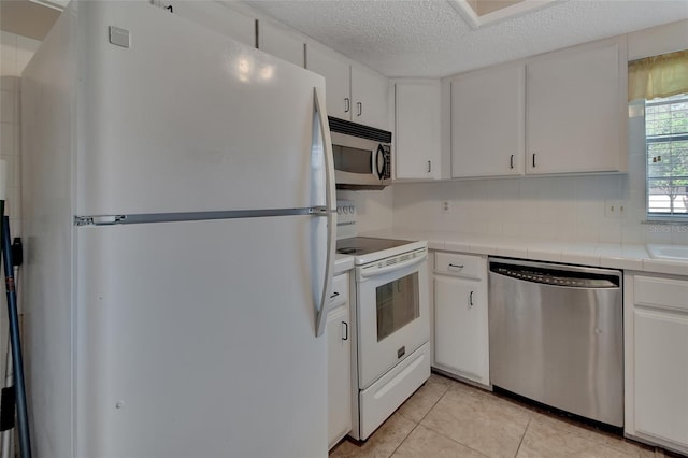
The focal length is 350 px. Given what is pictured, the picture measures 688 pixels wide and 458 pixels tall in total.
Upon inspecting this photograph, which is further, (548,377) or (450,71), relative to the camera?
(450,71)

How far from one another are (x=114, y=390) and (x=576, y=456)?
1.97 m

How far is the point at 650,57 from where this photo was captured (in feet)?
6.52

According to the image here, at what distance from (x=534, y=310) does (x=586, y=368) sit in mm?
358

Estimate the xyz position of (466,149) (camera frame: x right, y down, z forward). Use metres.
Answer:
(0.89, -0.58, 2.57)

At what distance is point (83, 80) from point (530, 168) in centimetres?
237

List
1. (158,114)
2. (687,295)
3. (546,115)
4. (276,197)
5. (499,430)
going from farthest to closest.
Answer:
(546,115) > (499,430) > (687,295) > (276,197) > (158,114)

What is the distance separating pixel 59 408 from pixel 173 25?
3.16 feet

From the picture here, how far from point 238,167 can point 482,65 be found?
2.12 metres

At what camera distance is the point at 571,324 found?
72.9 inches

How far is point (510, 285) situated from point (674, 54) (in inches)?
61.3

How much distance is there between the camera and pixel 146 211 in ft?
2.63

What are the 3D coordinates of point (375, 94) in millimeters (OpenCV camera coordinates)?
(217, -924, 2416)

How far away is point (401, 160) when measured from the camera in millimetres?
2596

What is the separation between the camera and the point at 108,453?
0.76 metres

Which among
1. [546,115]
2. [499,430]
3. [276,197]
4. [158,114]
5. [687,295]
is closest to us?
[158,114]

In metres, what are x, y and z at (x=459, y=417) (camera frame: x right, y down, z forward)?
(0.65, 1.06, 1.98)

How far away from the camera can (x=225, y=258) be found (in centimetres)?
96

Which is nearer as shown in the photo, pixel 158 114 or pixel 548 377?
pixel 158 114

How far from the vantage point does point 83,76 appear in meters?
0.72

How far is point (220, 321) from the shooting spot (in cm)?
95

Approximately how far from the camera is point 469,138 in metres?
2.55

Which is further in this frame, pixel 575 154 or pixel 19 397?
pixel 575 154
